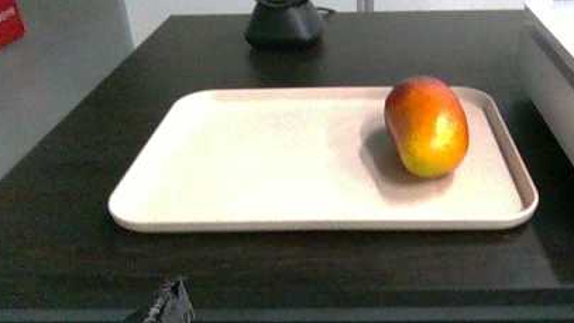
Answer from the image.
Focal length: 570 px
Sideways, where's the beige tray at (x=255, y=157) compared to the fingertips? Left 98 millimetres.
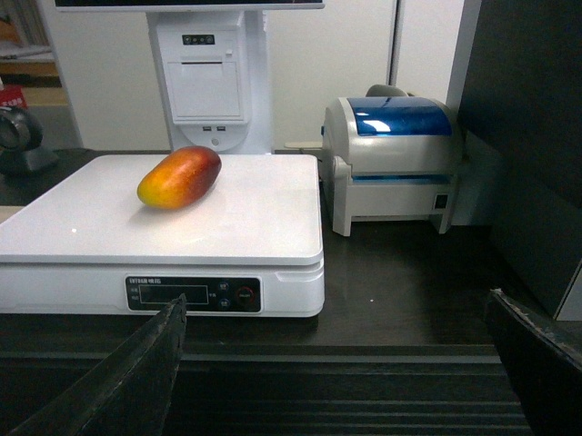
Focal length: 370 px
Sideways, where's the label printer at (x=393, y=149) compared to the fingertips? Right 111 millimetres.
